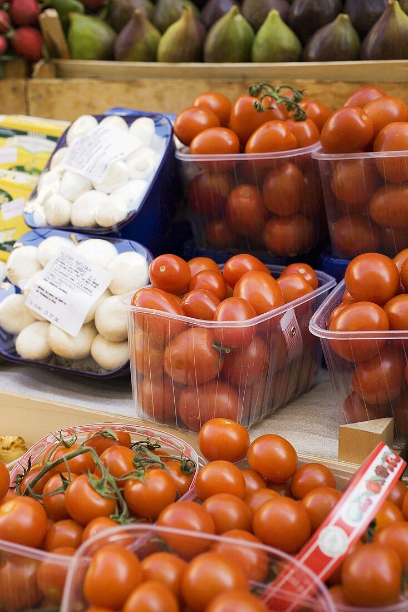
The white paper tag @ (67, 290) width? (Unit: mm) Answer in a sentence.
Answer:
In reality, the white paper tag @ (67, 290) is 53 mm wide.
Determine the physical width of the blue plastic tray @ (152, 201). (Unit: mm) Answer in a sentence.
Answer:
For the blue plastic tray @ (152, 201), the width is 128 mm.
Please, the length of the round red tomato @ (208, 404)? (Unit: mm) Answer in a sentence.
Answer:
The true length of the round red tomato @ (208, 404), not its pixel size, is 48 mm.
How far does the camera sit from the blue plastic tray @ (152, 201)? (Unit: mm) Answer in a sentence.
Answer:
In camera coordinates, the blue plastic tray @ (152, 201) has a depth of 922 mm.
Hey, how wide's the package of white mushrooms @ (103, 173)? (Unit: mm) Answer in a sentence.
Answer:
The width of the package of white mushrooms @ (103, 173) is 121 mm.
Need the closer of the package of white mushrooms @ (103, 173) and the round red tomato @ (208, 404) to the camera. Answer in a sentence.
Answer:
Checking the package of white mushrooms @ (103, 173) against the round red tomato @ (208, 404), the one with less depth is the round red tomato.
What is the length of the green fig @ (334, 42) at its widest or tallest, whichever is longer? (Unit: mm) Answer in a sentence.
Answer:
The real-world length of the green fig @ (334, 42) comes to approximately 61 mm.
